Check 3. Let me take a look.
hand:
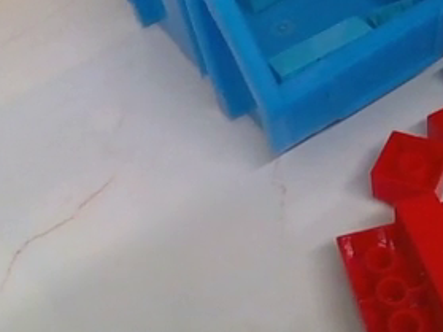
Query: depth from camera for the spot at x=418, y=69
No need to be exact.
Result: 358 millimetres
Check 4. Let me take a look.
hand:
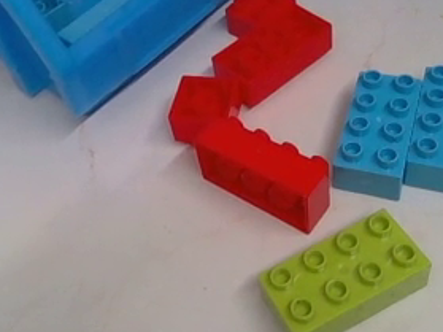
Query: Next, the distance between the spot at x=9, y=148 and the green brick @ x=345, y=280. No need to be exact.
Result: 206 millimetres
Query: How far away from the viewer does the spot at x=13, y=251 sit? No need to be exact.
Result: 313 millimetres
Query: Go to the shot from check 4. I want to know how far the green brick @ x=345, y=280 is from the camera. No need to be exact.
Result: 260 millimetres
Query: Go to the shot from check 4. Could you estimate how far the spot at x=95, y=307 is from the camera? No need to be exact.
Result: 288 millimetres
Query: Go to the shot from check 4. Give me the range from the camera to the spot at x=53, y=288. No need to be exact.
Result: 298 millimetres
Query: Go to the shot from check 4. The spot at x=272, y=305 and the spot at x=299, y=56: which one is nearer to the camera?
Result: the spot at x=272, y=305
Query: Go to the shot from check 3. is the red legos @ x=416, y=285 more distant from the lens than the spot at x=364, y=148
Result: no
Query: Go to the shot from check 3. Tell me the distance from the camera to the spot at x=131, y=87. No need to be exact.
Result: 438 millimetres
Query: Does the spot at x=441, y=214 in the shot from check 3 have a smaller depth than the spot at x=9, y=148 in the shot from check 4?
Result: yes
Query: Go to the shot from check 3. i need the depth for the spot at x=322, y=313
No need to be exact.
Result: 300 millimetres
